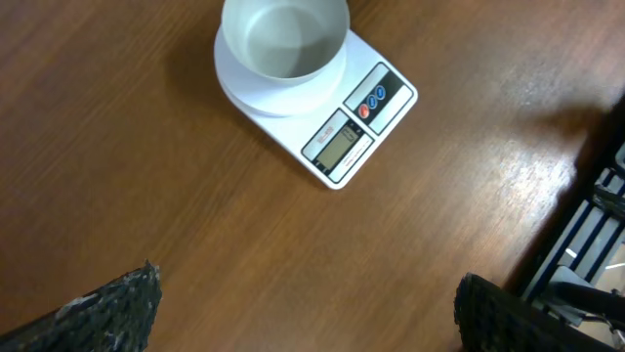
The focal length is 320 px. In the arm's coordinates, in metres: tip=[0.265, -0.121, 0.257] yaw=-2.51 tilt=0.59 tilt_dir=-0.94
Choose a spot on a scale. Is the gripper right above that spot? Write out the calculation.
Scale: at (328, 117)
Going straight down, the gripper lands at: (310, 236)
Error right in the image ≈ 0.017 m
Error up in the image ≈ 0.132 m
Image right, in the arm's axes = (cos(yaw), sin(yaw)) = (cos(-2.51), sin(-2.51)) = (-0.807, -0.590)
Image up, in the arm's axes = (-sin(yaw), cos(yaw)) = (0.590, -0.807)
Move = error right × image right + error up × image up = 0.017 × (-0.807, -0.590) + 0.132 × (0.590, -0.807) = (0.064, -0.117) m
Goal = tip + move = (0.265, -0.121) + (0.064, -0.117) = (0.329, -0.238) m
Length of the move = √(0.064² + (-0.117)²) = 0.133 m
Lined up (within 0.02 m)? 0.133 ≥ 0.02, so no
